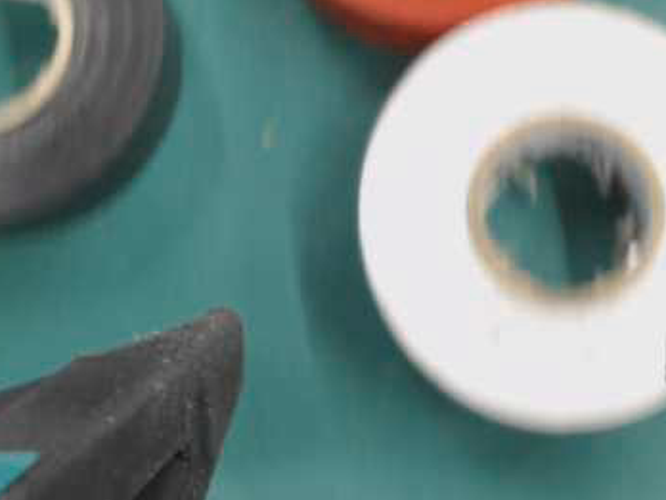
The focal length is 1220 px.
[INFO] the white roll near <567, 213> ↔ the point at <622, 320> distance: 3 centimeters
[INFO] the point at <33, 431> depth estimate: 8 centimeters
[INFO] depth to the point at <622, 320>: 21 centimeters
